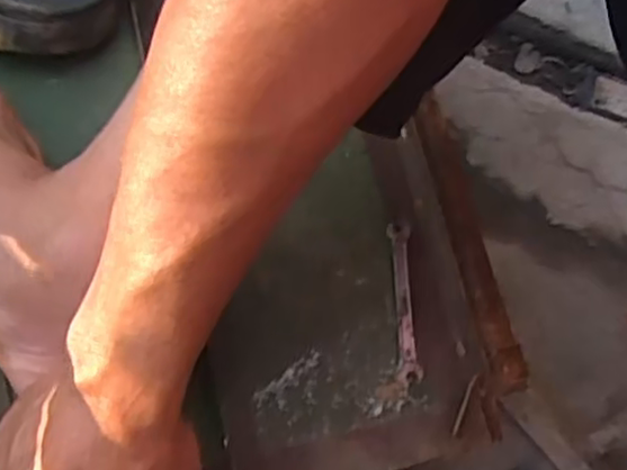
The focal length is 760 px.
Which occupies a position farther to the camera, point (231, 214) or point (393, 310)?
point (393, 310)

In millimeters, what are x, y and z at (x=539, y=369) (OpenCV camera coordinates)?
(227, 135, 763)

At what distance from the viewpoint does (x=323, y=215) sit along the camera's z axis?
1.571 feet

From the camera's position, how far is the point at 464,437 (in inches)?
17.88

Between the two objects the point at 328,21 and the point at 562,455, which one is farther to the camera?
the point at 562,455

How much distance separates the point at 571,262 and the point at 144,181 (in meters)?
0.625

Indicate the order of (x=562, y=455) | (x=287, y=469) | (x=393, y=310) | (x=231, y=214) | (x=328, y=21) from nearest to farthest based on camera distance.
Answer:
(x=328, y=21), (x=231, y=214), (x=287, y=469), (x=393, y=310), (x=562, y=455)

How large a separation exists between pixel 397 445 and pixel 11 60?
1.072 ft

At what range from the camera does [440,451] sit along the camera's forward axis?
45.3 centimetres

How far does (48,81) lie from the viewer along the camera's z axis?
473 mm

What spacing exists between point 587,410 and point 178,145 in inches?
24.00

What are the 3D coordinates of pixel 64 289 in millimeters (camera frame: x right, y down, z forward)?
(-114, 25, 352)

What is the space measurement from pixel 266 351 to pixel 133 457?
0.483 feet

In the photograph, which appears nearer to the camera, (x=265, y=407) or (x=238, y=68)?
(x=238, y=68)

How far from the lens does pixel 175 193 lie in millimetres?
263

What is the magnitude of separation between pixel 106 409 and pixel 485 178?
23.42 inches

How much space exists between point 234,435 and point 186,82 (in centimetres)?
24.4

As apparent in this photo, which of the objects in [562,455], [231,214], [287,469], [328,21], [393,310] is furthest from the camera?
[562,455]

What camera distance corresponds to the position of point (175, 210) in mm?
265

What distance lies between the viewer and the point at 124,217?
27.9 cm

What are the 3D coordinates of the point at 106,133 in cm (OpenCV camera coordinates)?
(-9.6, -4.7, 35.5)

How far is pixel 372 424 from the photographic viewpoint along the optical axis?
1.485 ft

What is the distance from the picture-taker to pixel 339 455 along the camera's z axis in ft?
1.451
